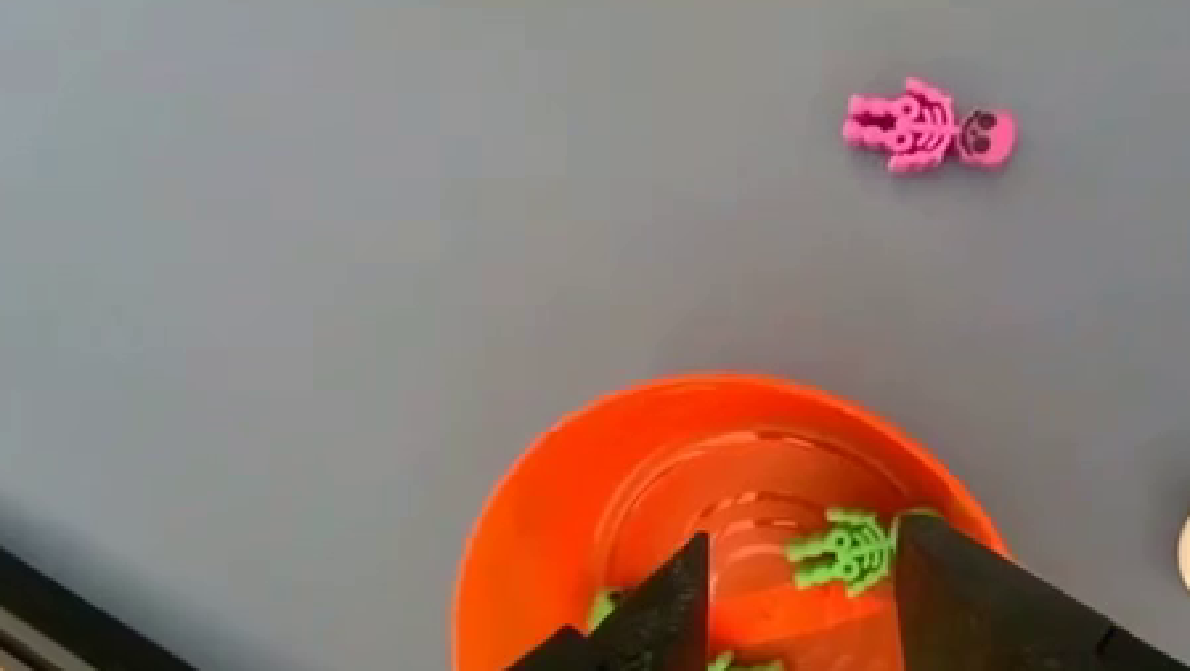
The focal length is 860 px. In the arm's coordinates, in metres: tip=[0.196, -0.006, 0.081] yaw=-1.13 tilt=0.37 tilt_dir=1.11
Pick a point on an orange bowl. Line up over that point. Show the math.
Orange bowl: at (541, 521)
Going straight down, the gripper lands at: (838, 471)
Error right in the image ≈ -0.062 m
Error up in the image ≈ -0.010 m
Image right, in the arm's axes = (cos(yaw), sin(yaw)) = (cos(-1.13), sin(-1.13)) = (0.427, -0.904)
Image up, in the arm's axes = (-sin(yaw), cos(yaw)) = (0.904, 0.427)
Move = error right × image right + error up × image up = -0.062 × (0.427, -0.904) + (-0.010) × (0.904, 0.427) = (-0.036, 0.052) m
New position = tip + move = (0.196, -0.006) + (-0.036, 0.052) = (0.160, 0.046) m
Length of the move = √((-0.036)² + 0.052²) = 0.063 m
Lined up already (within 0.02 m)? 0.063 ≥ 0.02, so no
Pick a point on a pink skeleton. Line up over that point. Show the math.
Pink skeleton: at (926, 128)
Going straight down, the gripper lands at: (838, 471)
Error right in the image ≈ 0.018 m
Error up in the image ≈ 0.072 m
Image right, in the arm's axes = (cos(yaw), sin(yaw)) = (cos(-1.13), sin(-1.13)) = (0.427, -0.904)
Image up, in the arm's axes = (-sin(yaw), cos(yaw)) = (0.904, 0.427)
Move = error right × image right + error up × image up = 0.018 × (0.427, -0.904) + 0.072 × (0.904, 0.427) = (0.073, 0.014) m
New position = tip + move = (0.196, -0.006) + (0.073, 0.014) = (0.269, 0.008) m
Length of the move = √(0.073² + 0.014²) = 0.074 m
Lined up already (within 0.02 m)? 0.074 ≥ 0.02, so no
